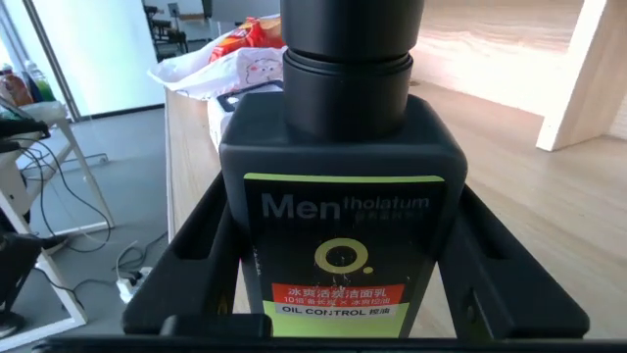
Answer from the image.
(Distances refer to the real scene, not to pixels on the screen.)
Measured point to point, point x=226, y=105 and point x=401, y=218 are 1.1 feet apart.
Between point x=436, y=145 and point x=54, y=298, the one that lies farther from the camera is point x=54, y=298.
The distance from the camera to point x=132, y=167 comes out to 8.2 feet.
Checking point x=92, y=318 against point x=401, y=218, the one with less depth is point x=401, y=218.
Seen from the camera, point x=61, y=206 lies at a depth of 6.5 feet.
